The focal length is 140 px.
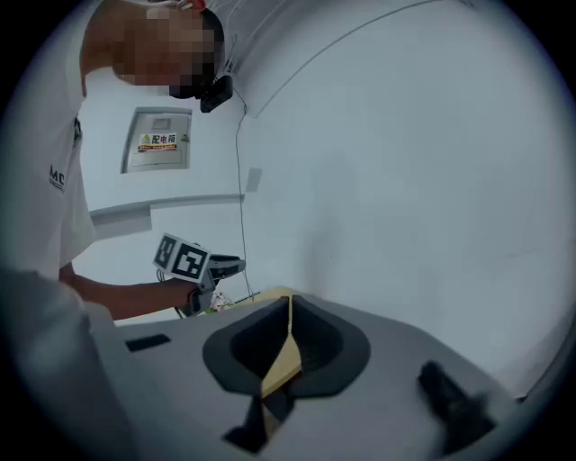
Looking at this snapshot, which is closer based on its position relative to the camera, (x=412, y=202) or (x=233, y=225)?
(x=412, y=202)

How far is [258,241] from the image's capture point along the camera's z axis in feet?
3.67

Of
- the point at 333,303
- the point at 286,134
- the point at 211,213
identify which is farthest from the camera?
the point at 211,213

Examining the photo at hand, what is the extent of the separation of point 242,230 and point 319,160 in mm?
749

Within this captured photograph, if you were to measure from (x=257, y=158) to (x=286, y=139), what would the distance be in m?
0.32

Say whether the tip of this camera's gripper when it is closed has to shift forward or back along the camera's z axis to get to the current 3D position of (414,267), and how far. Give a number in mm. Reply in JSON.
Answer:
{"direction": "forward", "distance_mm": 280}

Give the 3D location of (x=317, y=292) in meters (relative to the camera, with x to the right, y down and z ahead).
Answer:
(0.160, 0.370, 0.750)

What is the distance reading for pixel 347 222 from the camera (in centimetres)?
57.6

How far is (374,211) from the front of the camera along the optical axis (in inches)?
18.97

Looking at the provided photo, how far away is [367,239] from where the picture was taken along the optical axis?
51.8cm

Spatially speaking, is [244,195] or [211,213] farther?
[244,195]

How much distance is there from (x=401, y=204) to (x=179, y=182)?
46.85 inches

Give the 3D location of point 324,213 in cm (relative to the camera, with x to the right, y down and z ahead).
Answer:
(17.1, -7.6, 66.0)

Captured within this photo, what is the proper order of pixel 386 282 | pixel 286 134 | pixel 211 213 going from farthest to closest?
pixel 211 213, pixel 286 134, pixel 386 282

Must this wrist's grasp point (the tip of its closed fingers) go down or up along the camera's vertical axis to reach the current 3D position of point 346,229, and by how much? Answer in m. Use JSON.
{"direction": "up", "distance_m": 0.053}

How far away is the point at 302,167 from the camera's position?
2.346ft

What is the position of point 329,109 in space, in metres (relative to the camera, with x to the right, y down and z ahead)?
(0.196, -0.588, 0.527)

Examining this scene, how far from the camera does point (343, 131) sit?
51.0 cm

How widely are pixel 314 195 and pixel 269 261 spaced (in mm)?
633

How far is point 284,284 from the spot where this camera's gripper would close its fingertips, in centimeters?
93.3

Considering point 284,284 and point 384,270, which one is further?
point 284,284

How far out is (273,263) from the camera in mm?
1031

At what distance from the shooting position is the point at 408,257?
404 millimetres

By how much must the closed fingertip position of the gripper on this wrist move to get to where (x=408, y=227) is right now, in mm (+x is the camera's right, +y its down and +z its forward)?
(428, -60, 290)

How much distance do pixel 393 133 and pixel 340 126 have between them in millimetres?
241

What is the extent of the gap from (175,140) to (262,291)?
139.4 cm

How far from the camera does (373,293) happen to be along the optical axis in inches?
20.10
